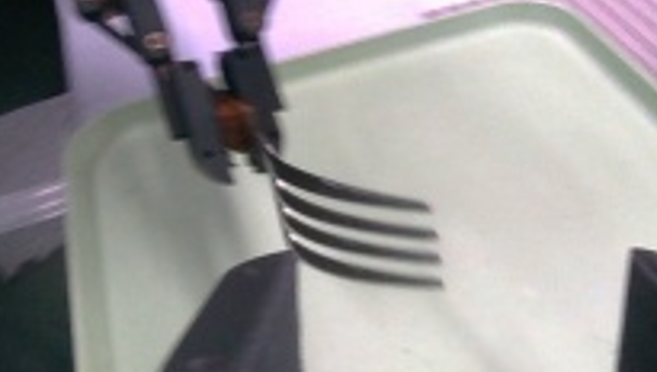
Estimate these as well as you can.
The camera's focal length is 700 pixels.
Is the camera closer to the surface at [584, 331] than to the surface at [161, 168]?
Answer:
yes
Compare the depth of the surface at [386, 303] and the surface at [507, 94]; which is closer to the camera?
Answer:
the surface at [386, 303]
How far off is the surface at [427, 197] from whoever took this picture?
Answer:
around 11.7 in
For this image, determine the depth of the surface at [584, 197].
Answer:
around 11.1 in
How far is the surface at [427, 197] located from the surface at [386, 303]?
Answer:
around 2.3 in
